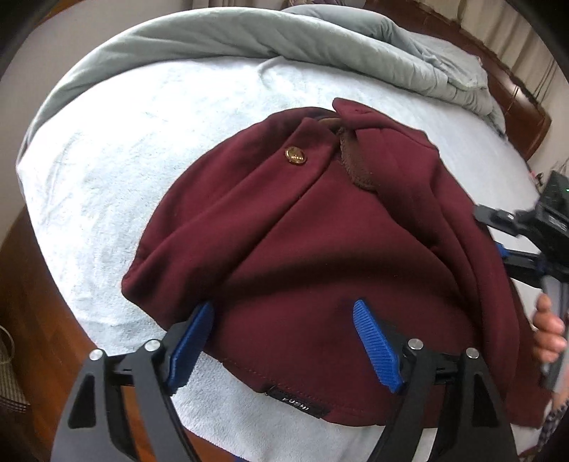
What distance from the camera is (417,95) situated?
0.521 m

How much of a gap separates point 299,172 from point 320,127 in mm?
48

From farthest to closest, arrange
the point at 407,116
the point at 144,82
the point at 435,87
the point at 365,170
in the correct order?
the point at 435,87 → the point at 407,116 → the point at 144,82 → the point at 365,170

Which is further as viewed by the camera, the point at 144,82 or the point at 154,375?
the point at 144,82

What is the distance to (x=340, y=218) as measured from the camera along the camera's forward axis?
133 millimetres

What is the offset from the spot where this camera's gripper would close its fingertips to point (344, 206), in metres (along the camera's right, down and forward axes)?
(0.038, -0.059, 0.008)

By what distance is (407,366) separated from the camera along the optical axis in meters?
0.061

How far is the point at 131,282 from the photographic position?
3.97 inches

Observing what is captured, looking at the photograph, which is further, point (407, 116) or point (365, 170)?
point (407, 116)

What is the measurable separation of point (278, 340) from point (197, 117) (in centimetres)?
21.9

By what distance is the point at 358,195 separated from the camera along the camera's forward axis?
14.6 cm

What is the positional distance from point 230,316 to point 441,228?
0.512ft

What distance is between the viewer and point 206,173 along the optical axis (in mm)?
137

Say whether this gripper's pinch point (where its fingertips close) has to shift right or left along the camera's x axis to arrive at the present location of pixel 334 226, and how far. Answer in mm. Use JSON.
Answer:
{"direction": "right", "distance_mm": 29}

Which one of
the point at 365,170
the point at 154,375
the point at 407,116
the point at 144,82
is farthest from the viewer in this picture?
the point at 407,116

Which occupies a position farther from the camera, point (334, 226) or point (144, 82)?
point (144, 82)

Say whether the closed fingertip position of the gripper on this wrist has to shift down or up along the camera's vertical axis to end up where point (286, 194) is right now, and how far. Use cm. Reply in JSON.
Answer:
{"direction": "up", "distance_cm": 6.4}

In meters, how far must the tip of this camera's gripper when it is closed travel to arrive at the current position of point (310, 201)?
0.063

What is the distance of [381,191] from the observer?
0.143m

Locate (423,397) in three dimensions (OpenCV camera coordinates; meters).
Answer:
(0.040, 0.045, 0.043)

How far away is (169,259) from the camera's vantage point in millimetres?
108

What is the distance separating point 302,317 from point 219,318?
0.046 m

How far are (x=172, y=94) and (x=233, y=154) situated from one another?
0.536 feet

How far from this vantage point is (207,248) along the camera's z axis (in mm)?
111

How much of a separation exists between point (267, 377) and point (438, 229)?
15.1 centimetres

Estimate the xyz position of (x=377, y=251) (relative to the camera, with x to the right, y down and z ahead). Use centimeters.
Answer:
(5.6, 0.5, 12.7)

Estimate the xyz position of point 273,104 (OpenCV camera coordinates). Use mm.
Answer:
(-15, -169, 230)
